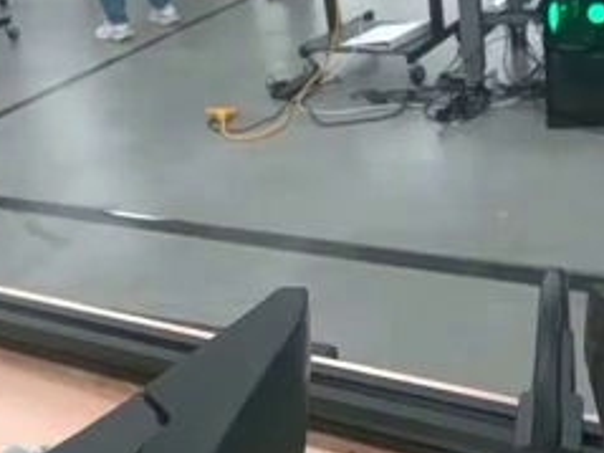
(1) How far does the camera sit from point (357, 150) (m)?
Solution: Depth: 2.81 metres.
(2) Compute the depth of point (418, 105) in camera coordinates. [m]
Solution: Somewhere near 3.08 metres.
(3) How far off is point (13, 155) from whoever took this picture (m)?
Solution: The depth is 3.27 metres.
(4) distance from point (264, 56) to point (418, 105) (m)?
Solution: Roughly 1.11 metres.
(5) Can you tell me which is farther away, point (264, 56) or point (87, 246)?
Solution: Point (264, 56).
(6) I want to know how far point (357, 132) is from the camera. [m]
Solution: Close to 2.94 metres.
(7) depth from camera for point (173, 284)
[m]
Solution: It's roughly 2.22 metres from the lens.
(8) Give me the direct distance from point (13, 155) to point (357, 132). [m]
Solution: Around 1.36 metres, point to point.
